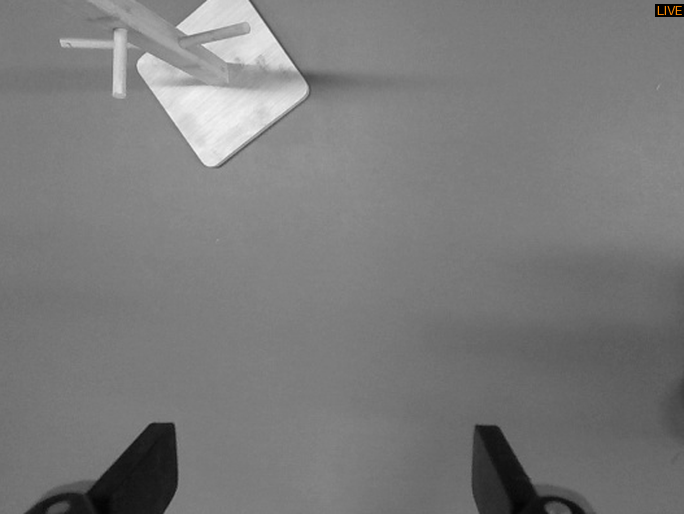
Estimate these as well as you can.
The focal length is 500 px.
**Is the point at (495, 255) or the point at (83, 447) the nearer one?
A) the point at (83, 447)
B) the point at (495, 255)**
B) the point at (495, 255)

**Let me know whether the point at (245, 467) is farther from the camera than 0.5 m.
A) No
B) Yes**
B) Yes

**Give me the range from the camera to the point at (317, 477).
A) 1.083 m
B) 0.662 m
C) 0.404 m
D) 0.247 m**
B) 0.662 m

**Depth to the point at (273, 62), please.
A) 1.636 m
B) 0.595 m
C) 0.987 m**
B) 0.595 m

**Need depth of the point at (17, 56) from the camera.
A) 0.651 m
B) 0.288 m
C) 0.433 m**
A) 0.651 m

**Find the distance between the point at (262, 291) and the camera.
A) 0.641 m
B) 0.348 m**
A) 0.641 m

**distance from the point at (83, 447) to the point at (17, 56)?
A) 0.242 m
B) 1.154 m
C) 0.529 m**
C) 0.529 m

